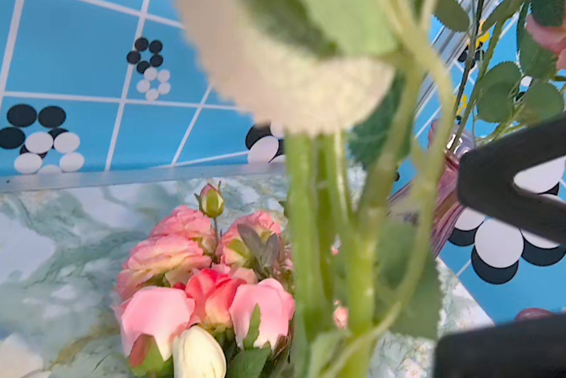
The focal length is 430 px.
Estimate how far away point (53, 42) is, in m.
0.397
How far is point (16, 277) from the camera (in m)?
0.364
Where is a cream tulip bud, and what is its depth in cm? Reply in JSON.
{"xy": [197, 351], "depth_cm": 31.2}
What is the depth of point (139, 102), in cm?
49.3
